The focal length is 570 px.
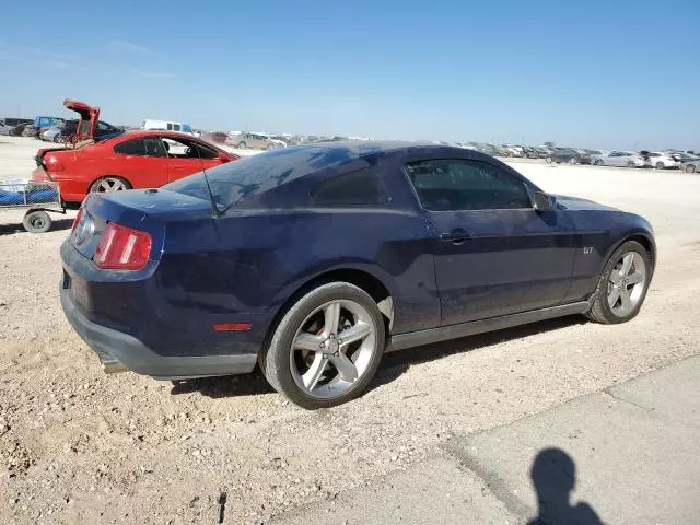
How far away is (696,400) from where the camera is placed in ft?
11.8

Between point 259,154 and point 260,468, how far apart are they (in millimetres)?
2280

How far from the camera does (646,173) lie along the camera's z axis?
34.2 m

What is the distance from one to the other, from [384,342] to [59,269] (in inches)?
161

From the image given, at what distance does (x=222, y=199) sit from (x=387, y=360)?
1.69m

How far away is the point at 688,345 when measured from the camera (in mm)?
4562

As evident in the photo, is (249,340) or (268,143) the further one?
(268,143)

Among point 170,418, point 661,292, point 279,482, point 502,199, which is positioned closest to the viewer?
point 279,482

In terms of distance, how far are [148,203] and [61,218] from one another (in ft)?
23.8

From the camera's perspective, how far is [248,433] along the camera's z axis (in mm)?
2980

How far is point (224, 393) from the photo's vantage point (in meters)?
3.42

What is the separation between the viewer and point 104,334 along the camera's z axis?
2783 mm

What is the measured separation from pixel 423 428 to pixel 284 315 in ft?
3.22

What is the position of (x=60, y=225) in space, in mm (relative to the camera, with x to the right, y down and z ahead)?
(-4396, -557, 8602)

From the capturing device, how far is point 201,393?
3404 mm

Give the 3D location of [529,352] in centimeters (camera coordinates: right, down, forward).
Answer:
(136, 68, 427)

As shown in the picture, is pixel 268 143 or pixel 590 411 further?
pixel 268 143

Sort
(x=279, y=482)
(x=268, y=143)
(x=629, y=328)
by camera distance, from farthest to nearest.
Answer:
(x=268, y=143) > (x=629, y=328) > (x=279, y=482)

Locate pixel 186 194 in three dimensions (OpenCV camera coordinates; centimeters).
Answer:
(-98, -41, 341)

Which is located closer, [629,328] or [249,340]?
[249,340]

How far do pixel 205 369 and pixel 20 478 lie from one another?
0.92 metres

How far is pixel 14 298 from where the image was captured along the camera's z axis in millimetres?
4871

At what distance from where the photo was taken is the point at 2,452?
2.69 metres
